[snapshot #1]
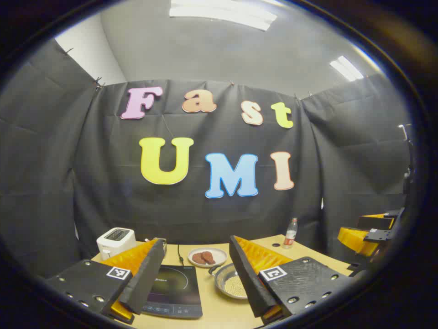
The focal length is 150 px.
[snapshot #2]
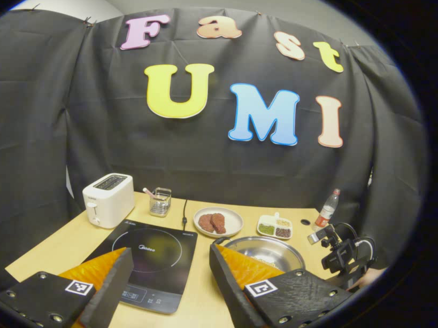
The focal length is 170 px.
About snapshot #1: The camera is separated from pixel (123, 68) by 126.5 cm.
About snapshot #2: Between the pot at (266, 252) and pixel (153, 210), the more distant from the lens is pixel (153, 210).
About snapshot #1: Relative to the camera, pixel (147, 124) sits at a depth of 88.1 cm.
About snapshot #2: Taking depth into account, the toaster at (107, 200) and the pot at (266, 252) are 60.0 cm apart.
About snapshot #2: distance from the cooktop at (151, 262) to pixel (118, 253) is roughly 33.7 cm
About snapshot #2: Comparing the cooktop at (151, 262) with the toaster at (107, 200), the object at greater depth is the toaster.
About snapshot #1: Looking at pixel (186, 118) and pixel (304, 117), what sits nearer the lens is pixel (186, 118).
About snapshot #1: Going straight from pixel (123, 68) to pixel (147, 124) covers 149.9 cm.
